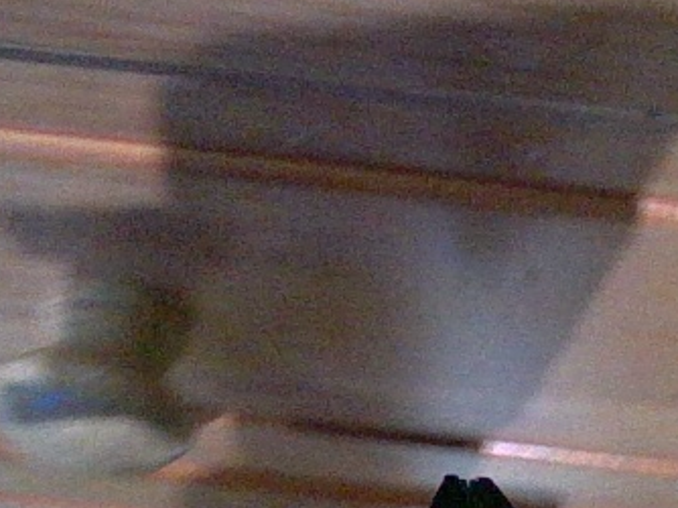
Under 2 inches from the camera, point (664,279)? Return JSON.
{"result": false}
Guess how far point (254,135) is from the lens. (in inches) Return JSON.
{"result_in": 3.0}
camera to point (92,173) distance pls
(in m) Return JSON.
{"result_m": 0.082}
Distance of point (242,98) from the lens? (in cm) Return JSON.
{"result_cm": 7.4}
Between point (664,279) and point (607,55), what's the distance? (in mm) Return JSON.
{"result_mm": 28}
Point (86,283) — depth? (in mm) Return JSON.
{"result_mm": 96}
